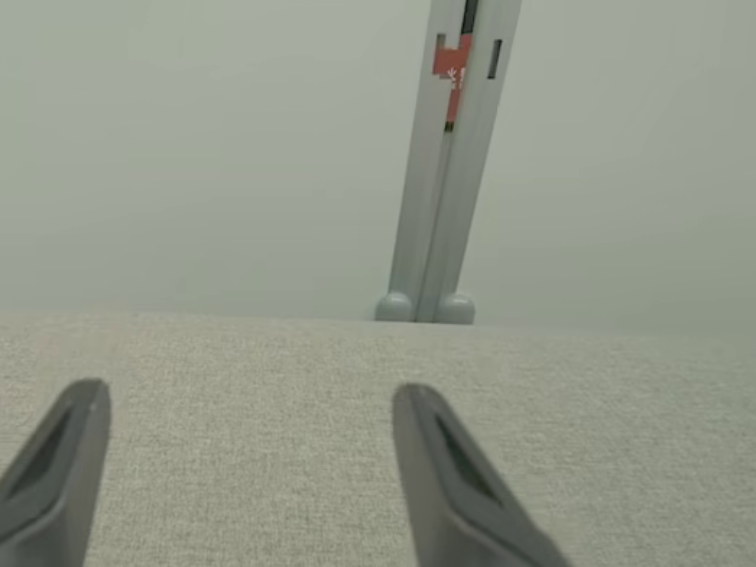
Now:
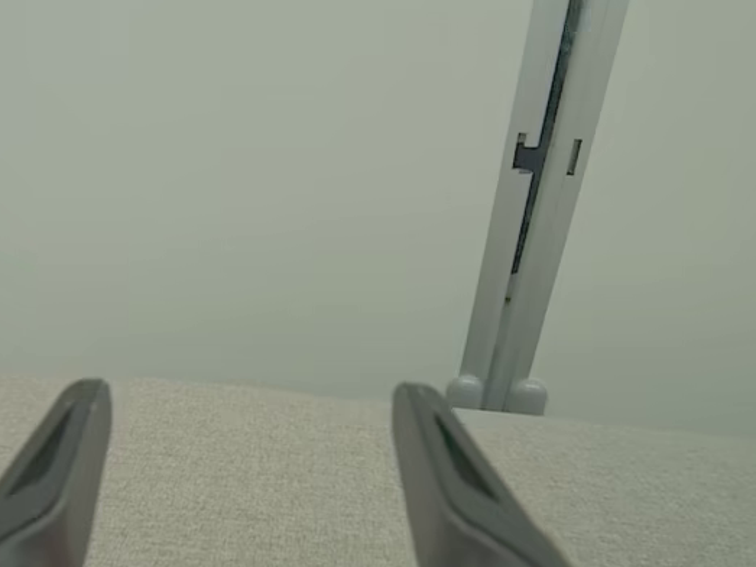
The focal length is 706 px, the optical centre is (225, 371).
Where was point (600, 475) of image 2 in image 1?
[525, 376]
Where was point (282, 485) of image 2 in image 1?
[198, 407]
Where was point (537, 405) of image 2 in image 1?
[465, 317]
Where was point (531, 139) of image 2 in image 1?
[450, 40]
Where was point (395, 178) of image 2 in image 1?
[313, 89]
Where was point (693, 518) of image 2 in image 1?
[617, 413]
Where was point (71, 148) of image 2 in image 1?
out of view
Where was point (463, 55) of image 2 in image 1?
out of view
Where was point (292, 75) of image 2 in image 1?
out of view
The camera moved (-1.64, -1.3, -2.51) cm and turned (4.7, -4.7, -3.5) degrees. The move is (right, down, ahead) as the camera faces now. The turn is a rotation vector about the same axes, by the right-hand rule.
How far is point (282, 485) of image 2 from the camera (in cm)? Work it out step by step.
Match in image 1: (198, 407)
Lens distortion: small
Without the rotation = (198, 407) rotated by (-4.7, 4.7, 3.5) degrees = (252, 465)
Shift in x = 252 - 282 = -30 px
Pixels from centre = 252 - 225 = 27 px
Depth = (focal length × move right - pixels from centre × move ahead) / shift = (706 × (-1.64) - 27 × (-2.51)) / (-30) = (-1157.84 - (-67.77)) / (-30) = -1090.07 / (-30) = 36.3 cm
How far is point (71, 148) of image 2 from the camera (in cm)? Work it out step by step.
Match in image 1: out of view, so can't triangulate
Depth by eye ≈ 72.0 cm
